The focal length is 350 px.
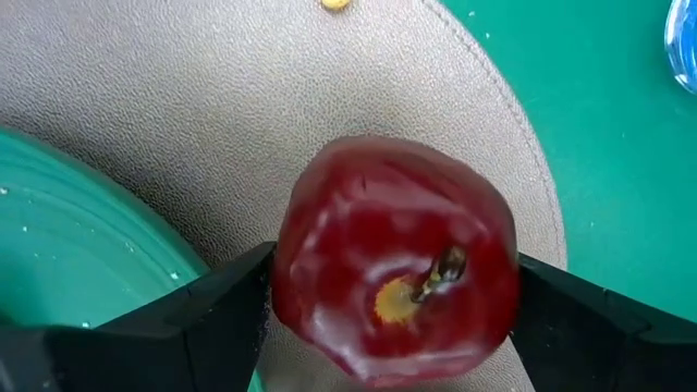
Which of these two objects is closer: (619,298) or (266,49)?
(619,298)

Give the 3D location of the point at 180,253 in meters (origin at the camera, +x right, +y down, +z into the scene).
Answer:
(-0.063, 0.020, 0.127)

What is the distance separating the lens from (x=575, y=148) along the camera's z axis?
0.140 meters

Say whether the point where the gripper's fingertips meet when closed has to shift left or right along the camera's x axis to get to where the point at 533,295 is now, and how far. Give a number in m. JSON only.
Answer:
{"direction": "right", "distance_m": 0.032}

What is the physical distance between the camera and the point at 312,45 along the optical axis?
0.128m

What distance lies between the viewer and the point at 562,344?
74 mm

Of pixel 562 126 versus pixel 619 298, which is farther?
pixel 562 126

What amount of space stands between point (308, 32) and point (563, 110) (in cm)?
10.1

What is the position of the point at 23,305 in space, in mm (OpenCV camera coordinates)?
(-143, 47, 151)

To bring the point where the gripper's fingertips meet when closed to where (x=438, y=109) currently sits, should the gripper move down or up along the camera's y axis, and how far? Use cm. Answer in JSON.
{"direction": "up", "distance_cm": 5.2}

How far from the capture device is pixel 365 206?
0.246 ft

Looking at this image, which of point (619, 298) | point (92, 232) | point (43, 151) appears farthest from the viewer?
point (92, 232)

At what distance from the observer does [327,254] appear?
0.076 metres

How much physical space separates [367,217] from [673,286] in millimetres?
171

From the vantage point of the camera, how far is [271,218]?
0.150 meters

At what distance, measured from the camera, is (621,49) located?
12.9 cm

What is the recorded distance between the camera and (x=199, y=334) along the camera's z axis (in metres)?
0.062

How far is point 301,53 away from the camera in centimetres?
12.9

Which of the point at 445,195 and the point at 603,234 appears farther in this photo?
the point at 603,234

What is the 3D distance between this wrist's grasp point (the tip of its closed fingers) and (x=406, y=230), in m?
0.037

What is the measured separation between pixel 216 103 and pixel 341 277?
94 millimetres

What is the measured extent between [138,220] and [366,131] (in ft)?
0.289

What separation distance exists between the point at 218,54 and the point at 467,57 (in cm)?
9.2

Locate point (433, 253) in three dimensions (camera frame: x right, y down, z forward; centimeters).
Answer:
(1.7, 1.2, 7.4)

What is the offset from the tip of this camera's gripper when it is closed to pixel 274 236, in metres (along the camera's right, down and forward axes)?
(-0.044, -0.002, 0.043)

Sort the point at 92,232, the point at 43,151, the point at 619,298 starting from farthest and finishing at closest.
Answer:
1. the point at 92,232
2. the point at 43,151
3. the point at 619,298

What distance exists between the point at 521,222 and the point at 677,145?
0.067 m
